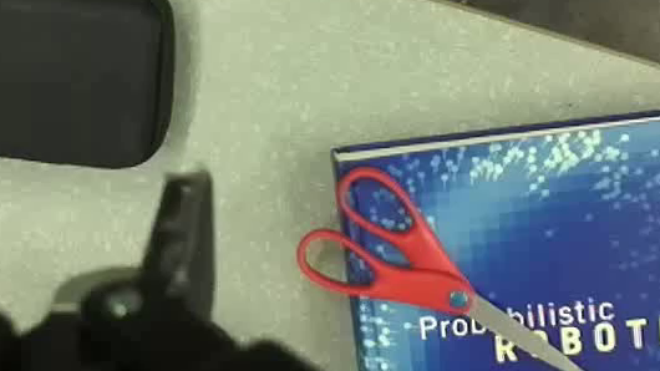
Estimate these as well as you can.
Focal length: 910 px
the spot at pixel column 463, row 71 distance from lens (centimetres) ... 51
